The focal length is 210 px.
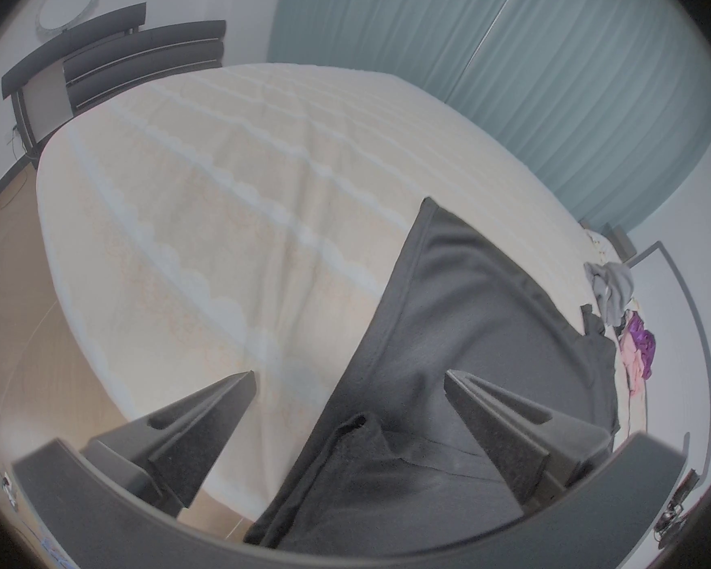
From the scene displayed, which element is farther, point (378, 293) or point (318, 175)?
point (318, 175)

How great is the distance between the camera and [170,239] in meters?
0.106

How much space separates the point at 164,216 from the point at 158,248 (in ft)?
0.087

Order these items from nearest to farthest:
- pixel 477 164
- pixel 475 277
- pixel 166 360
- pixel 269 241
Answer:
pixel 166 360
pixel 269 241
pixel 475 277
pixel 477 164

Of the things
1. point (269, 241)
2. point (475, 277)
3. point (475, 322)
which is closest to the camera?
point (269, 241)

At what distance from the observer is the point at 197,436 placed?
48mm

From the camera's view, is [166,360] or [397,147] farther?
[397,147]

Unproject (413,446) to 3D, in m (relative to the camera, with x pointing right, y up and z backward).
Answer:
(0.033, -0.092, -0.100)

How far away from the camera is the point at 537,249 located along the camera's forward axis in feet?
0.979

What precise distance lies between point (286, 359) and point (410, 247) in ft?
0.424

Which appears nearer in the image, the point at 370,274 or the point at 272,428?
the point at 272,428

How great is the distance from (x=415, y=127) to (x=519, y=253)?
0.312 metres

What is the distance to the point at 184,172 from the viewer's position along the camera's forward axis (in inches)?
5.09

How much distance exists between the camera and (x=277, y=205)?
0.146 metres

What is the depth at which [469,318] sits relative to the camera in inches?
6.23

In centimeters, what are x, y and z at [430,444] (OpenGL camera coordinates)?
(4.5, -9.5, -10.3)

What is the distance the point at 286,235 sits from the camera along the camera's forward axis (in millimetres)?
139

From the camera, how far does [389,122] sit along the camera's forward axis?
1.039ft

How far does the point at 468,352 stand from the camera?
14.3 cm

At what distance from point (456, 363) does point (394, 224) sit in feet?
0.409

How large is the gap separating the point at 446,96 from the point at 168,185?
1626 millimetres

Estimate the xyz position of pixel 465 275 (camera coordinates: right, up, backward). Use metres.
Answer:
(0.099, 0.007, -0.178)

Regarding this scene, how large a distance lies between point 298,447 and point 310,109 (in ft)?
1.239
